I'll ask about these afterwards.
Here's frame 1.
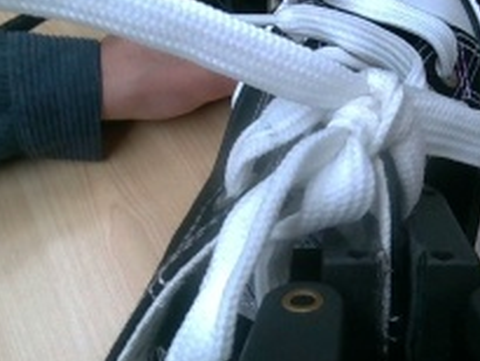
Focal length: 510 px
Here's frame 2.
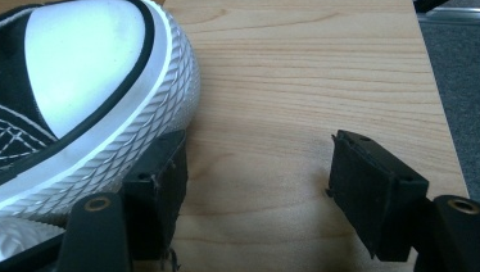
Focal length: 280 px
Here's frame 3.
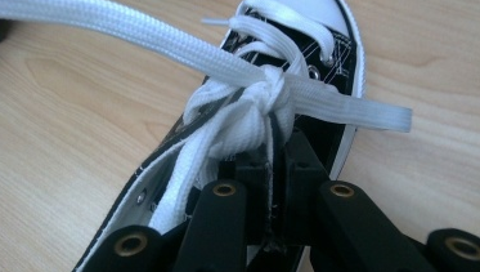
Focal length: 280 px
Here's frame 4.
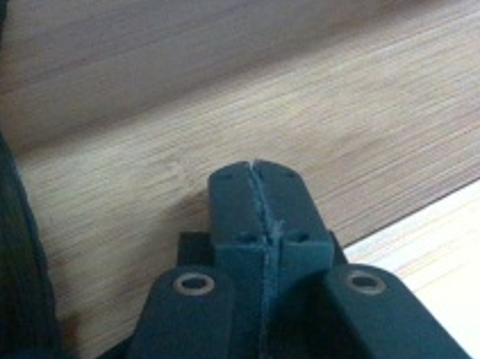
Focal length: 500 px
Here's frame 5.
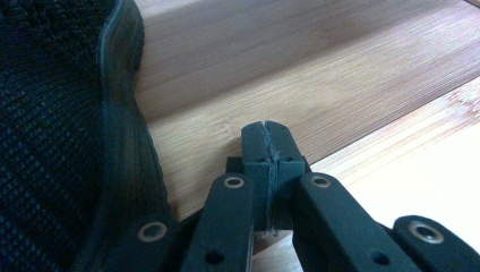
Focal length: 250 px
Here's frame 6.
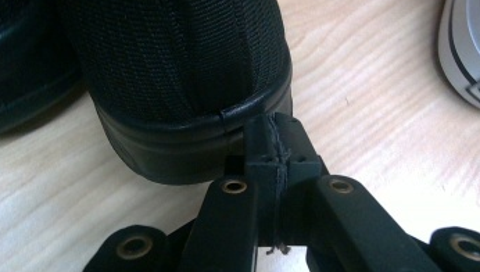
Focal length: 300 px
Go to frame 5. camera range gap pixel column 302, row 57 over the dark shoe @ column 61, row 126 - 9.3 cm.
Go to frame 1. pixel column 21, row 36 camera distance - 31.4 cm.
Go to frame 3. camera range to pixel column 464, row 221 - 14.9 cm.
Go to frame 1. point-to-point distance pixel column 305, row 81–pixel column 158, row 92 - 23.2 cm.
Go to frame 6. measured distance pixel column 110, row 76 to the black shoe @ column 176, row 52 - 2.7 cm.
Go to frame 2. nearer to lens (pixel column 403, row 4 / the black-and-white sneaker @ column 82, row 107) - The black-and-white sneaker @ column 82, row 107.
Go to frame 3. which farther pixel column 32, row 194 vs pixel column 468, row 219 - Pixel column 32, row 194.
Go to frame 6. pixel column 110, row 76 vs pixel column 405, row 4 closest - Pixel column 110, row 76.
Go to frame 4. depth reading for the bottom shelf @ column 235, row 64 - 14.7 cm.
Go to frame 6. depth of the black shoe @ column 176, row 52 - 10.1 cm.
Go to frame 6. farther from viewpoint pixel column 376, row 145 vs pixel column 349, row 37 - Pixel column 349, row 37.
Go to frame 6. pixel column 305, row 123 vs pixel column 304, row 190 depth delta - 7.8 cm.
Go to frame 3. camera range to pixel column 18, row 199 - 18.6 cm.
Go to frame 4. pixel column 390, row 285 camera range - 7.3 cm.
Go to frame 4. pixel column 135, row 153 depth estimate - 12.8 cm.
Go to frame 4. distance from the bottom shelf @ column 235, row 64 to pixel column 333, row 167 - 4.4 cm.
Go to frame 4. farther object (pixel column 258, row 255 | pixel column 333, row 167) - Pixel column 333, row 167.
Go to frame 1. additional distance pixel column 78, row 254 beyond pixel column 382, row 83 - 23.7 cm.
